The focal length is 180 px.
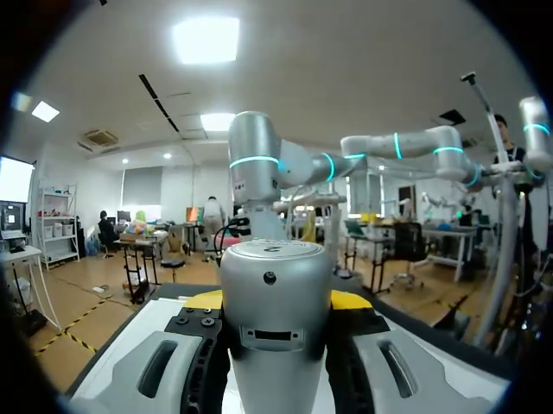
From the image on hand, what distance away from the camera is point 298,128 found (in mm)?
3208

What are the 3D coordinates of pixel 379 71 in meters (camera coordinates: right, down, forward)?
(1.153, -1.665, 1.407)

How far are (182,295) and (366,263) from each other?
133.16 inches

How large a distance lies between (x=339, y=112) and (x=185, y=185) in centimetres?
387.6

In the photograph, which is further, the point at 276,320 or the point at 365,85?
the point at 365,85

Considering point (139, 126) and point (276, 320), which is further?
point (139, 126)

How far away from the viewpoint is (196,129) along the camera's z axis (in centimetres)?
300.4

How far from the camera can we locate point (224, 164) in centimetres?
446.4

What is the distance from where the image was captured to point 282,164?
1.268 feet

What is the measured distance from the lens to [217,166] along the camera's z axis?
441.9cm

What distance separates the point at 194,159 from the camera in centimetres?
423.8

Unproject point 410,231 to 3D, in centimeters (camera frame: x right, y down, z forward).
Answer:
(180.6, 25.2, 207.4)

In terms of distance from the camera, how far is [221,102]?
2.231 meters

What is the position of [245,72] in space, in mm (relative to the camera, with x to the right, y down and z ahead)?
(-408, -1644, 1644)

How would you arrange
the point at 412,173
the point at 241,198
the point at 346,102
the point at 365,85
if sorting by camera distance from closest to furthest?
the point at 241,198 → the point at 365,85 → the point at 346,102 → the point at 412,173

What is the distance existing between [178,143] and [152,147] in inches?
25.75

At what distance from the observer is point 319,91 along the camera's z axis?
2.052 metres

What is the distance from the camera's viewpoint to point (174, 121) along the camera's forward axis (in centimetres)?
250.2

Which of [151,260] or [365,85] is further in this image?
[151,260]

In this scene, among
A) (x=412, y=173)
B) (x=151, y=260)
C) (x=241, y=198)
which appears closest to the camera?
(x=241, y=198)

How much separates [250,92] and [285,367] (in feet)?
8.788

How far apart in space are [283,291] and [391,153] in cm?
67.4

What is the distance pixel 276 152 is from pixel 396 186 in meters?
5.643
